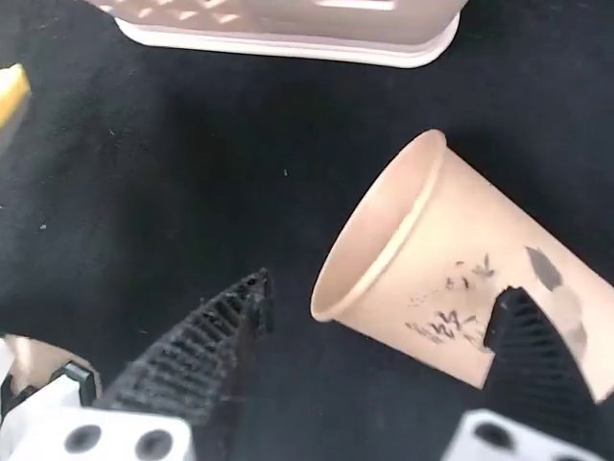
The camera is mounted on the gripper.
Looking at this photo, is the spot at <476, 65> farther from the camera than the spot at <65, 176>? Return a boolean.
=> false
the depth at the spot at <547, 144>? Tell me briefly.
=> 0.175 m from the camera.
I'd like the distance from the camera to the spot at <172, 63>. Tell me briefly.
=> Roughly 0.199 m.
